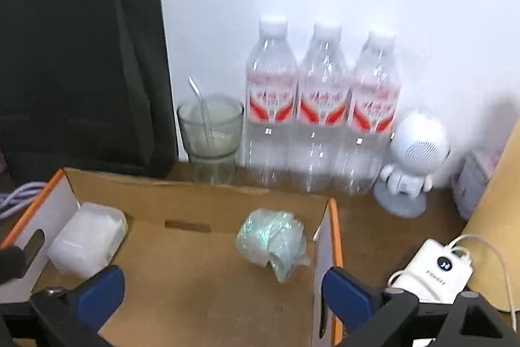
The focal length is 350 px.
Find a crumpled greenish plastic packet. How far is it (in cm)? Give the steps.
Location: (271, 239)
Endpoints: (247, 215), (300, 266)
Apparent span = sqrt((300 - 247)^2 + (266 - 215)^2) = 74 px
Physical span: about 7.6 cm
Distance from the camera = focal length * physical span / apparent span = 350 * 7.6 / 74 = 35.9 cm
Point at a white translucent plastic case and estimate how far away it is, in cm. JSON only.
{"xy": [89, 236], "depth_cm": 35.9}
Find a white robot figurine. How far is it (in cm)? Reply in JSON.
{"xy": [410, 159], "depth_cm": 38.7}
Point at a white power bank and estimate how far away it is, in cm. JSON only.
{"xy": [437, 269], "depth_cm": 31.0}
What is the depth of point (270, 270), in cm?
36.8
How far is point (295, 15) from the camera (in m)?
0.373
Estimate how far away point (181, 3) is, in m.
0.389
